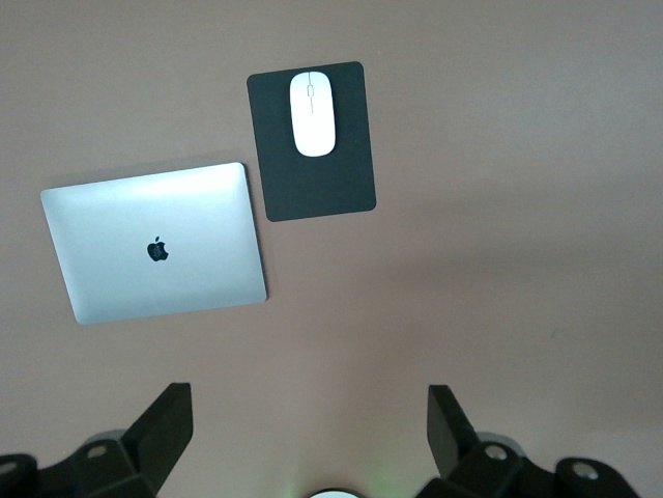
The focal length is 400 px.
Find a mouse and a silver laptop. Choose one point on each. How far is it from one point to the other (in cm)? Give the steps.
Mouse: pixel (312, 103), depth: about 54.8 cm
Silver laptop: pixel (164, 243), depth: about 59.9 cm
Offset in the image plane: about 29.4 cm
Depth offset = 59.9 - 54.8 = 5.1 cm
Straight-line distance = sqrt(offset in the image plane^2 + depth offset^2) = sqrt(29.4^2 + 5.1^2) = 29.8 cm
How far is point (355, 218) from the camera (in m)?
0.60
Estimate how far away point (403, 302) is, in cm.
62.9
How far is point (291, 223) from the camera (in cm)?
60.2
